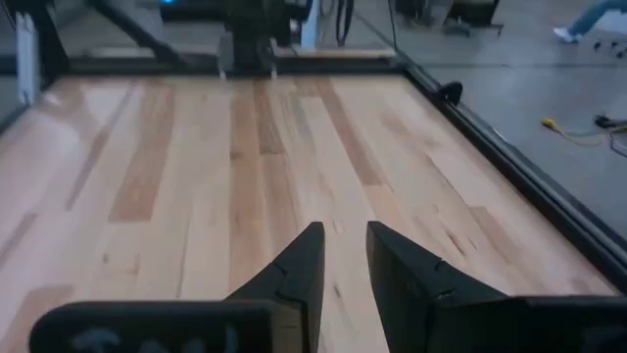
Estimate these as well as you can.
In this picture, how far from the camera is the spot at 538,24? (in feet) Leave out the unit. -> 14.5
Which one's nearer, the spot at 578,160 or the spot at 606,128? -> spot at 578,160
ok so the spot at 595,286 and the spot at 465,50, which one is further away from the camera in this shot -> spot at 465,50
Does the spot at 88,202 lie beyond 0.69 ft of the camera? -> Yes.
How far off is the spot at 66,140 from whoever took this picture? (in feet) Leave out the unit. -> 1.5
